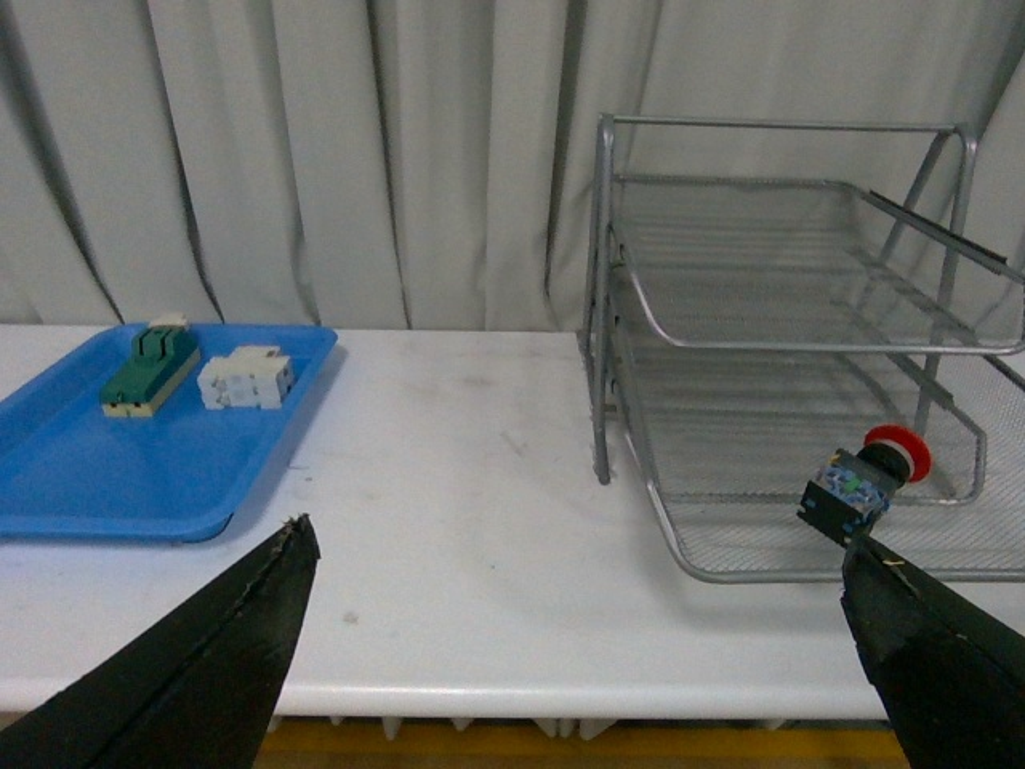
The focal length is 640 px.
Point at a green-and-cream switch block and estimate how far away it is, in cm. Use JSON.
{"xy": [149, 366], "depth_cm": 62.5}
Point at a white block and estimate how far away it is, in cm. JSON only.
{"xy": [245, 380], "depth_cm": 60.2}
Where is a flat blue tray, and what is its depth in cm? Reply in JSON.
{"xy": [146, 423], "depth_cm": 58.8}
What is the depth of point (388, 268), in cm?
71.0
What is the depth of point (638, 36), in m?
0.58
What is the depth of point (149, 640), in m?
0.07
